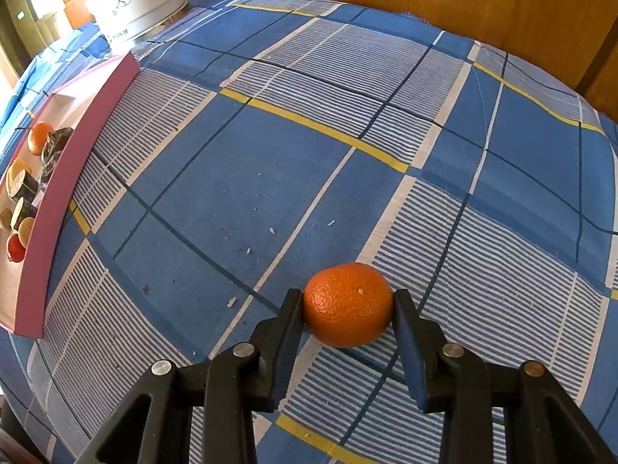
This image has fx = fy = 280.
In image terms, the vertical direction the blue checked cloth near column 280, row 140 must move to reach the tangerine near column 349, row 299 is down.
Pushing the blue checked cloth near column 280, row 140 to the tangerine moves it, in depth from the camera, closer
